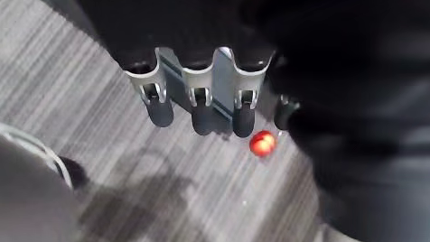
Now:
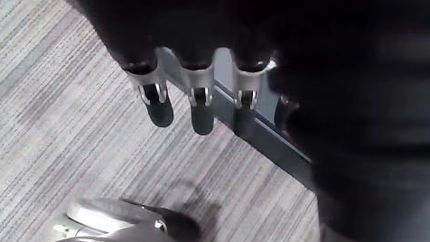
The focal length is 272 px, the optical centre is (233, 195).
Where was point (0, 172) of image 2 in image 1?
out of view
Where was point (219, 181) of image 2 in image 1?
[104, 113]
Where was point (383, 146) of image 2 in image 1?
on the gripper
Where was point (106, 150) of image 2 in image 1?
out of view
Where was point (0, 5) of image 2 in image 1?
out of view
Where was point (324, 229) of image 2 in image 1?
on the gripper
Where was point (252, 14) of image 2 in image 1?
on the gripper
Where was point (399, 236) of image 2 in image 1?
on the gripper
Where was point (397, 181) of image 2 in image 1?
on the gripper
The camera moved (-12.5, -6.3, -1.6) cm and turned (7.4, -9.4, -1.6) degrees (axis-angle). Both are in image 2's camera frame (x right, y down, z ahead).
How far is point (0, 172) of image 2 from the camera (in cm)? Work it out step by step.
Same point in image 1: out of view, so can't triangulate
Depth ≈ 52.0 cm
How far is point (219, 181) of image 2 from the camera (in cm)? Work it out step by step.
Same point in image 1: (104, 113)
Lens distortion: small
Without the rotation = (104, 113) rotated by (-7.4, 9.4, 1.6) degrees = (160, 151)
Disparity in x = 160 − 219 = -59 px
Pixels from centre = 160 − 233 = -73 px
Depth = (focal length × move right − pixels from centre × move ahead) ÷ disparity = (272 × (-12.5) − (-73) × (-1.6)) ÷ (-59) = (-3400 − 116.8) ÷ (-59) = -3516.8 ÷ (-59) = 59.6 cm
